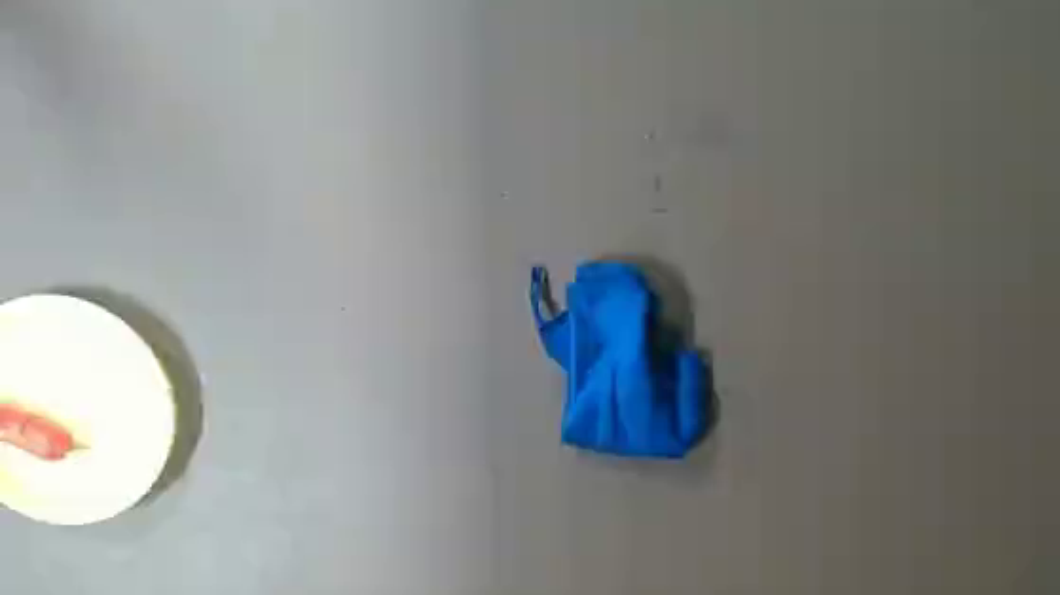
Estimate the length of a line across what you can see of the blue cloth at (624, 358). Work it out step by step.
Actual size ~ 15.0 cm
Edge pixels: (603, 262), (647, 456)
Size in the image = sqrt((647 - 603)**2 + (456 - 262)**2) = 199 px
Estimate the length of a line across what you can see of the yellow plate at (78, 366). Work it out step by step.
Actual size ~ 17.9 cm
Edge pixels: (88, 302), (88, 522)
Size in the image = 522 - 302 = 220 px
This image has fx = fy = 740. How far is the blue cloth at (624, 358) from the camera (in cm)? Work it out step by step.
Distance from the camera = focal length * actual size / size in the image = 740 * 15.0 / 199 = 55.8 cm
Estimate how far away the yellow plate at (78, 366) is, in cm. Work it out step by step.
Distance from the camera = focal length * actual size / size in the image = 740 * 17.9 / 220 = 60.2 cm
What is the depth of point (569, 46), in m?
0.549
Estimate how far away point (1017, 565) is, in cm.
58.7
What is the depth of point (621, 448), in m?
0.564
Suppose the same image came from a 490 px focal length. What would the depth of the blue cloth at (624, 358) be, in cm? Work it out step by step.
Distance from the camera = focal length * actual size / size in the image = 490 * 15.0 / 199 = 36.9 cm
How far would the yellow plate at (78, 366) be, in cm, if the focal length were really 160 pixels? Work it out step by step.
Distance from the camera = focal length * actual size / size in the image = 160 * 17.9 / 220 = 13.0 cm
